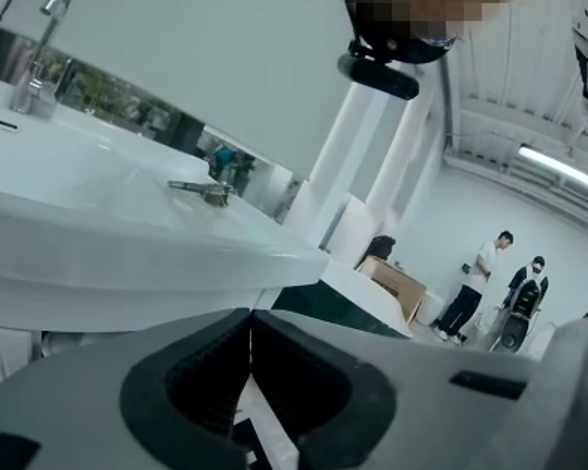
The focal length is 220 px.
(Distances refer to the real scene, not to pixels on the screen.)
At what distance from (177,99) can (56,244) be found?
74.7cm

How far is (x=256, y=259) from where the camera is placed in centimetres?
24.3

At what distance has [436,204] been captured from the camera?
3694 mm

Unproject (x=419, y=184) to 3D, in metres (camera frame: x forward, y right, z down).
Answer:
(2.924, 1.715, -0.625)

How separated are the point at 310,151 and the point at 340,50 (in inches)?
24.41

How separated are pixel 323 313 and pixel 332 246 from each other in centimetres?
176.8

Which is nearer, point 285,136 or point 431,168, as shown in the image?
point 285,136

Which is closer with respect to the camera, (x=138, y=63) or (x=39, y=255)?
(x=39, y=255)

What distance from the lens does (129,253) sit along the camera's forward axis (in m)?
0.13

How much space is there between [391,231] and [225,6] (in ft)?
9.84

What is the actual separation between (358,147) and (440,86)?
1.85 meters

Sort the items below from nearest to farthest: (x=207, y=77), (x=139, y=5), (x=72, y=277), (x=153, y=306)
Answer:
(x=72, y=277), (x=153, y=306), (x=139, y=5), (x=207, y=77)

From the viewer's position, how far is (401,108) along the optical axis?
1936 millimetres

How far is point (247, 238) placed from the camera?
0.34 meters

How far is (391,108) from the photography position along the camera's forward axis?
1.76m

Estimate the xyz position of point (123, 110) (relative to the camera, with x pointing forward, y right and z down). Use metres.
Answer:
(0.640, -0.658, -0.482)

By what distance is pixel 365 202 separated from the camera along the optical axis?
2.24 metres

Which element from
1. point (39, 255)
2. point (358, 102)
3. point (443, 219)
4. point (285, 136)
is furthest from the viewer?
point (443, 219)

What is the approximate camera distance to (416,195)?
303.9 centimetres

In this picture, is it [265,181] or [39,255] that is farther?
[265,181]

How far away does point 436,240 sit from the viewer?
371.3 centimetres

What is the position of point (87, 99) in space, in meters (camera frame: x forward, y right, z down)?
(0.519, -0.745, -0.484)

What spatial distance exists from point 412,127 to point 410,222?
5.797 feet
